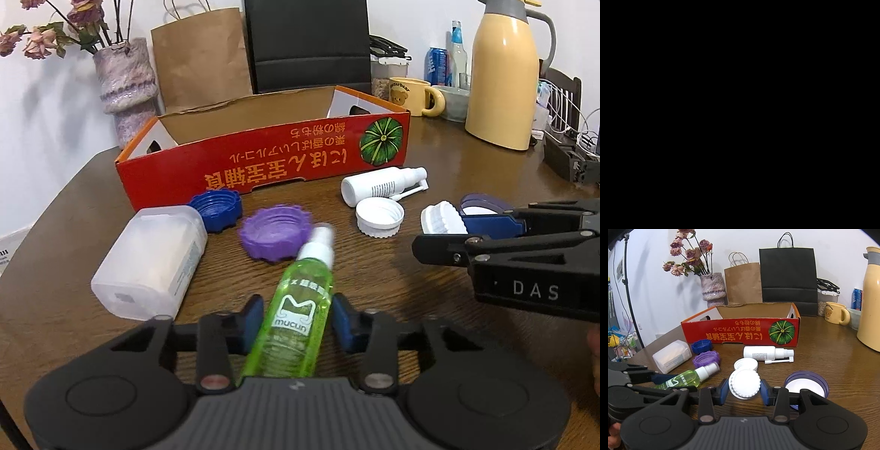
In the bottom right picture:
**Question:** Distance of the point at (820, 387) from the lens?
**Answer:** About 6.6 in.

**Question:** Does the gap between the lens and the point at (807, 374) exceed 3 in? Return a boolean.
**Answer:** true

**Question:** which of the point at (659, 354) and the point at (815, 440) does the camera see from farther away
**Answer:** My answer is the point at (659, 354).

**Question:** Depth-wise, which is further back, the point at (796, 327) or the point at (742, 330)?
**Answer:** The point at (742, 330) is further.

